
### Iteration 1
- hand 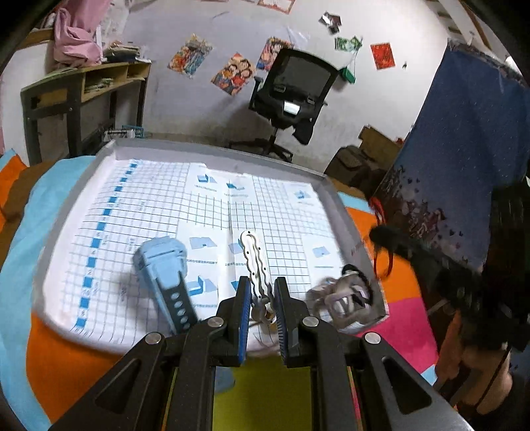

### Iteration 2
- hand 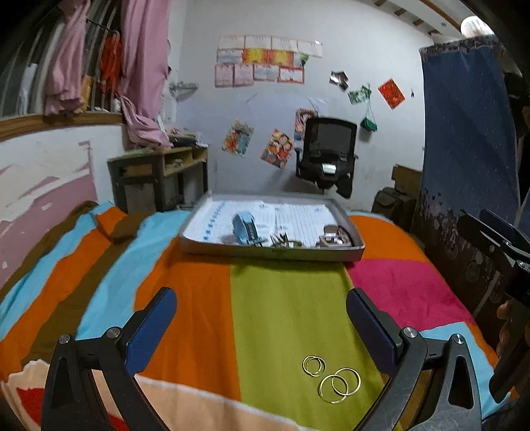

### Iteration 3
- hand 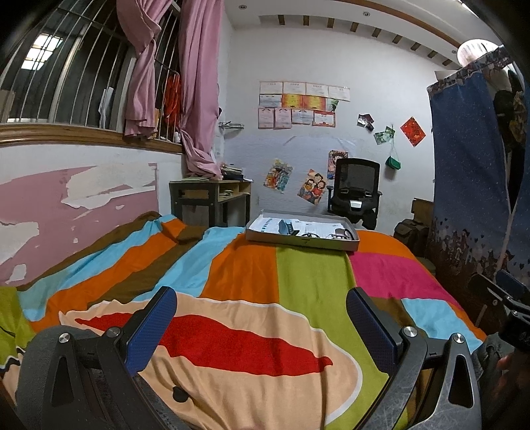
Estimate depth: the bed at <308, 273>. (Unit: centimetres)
49.9
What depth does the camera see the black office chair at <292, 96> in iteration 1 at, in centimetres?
118.9
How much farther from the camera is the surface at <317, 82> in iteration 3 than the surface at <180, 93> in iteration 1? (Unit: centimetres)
62.4
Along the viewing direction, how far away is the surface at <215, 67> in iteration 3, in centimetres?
145.4
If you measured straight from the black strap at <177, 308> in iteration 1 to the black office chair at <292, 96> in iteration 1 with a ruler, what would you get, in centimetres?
148.0
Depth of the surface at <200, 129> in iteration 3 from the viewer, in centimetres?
149.9
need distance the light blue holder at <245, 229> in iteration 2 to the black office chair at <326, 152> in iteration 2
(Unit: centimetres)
148.7
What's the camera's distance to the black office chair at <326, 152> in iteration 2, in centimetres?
156.6
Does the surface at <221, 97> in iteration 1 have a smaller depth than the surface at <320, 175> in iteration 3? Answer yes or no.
yes
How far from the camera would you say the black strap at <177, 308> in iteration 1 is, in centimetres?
11.6
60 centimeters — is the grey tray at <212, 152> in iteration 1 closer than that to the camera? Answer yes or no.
yes
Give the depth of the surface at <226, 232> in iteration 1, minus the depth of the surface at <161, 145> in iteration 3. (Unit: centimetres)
-97.0
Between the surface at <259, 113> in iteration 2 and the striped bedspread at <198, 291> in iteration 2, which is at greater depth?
surface at <259, 113> in iteration 2
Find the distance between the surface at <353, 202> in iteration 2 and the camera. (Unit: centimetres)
232.3
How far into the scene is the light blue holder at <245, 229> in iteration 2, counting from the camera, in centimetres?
35.8
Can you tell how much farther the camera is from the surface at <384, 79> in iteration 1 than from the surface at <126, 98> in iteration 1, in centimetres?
29.2
